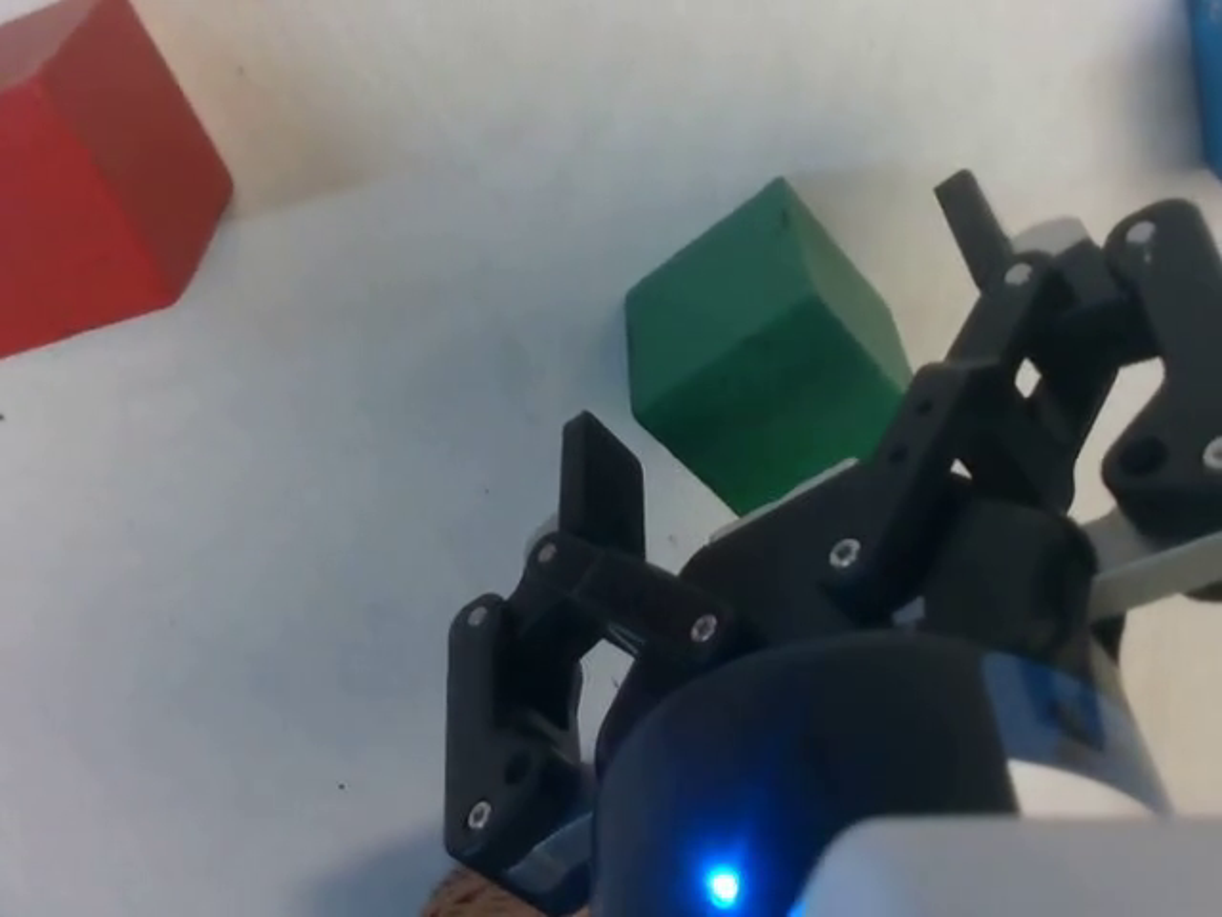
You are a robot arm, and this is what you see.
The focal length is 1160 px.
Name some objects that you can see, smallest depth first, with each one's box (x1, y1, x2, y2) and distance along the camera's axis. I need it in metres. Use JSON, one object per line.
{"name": "red cube", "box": [0, 0, 233, 355], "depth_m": 0.218}
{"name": "green cube", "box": [626, 180, 911, 514], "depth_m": 0.240}

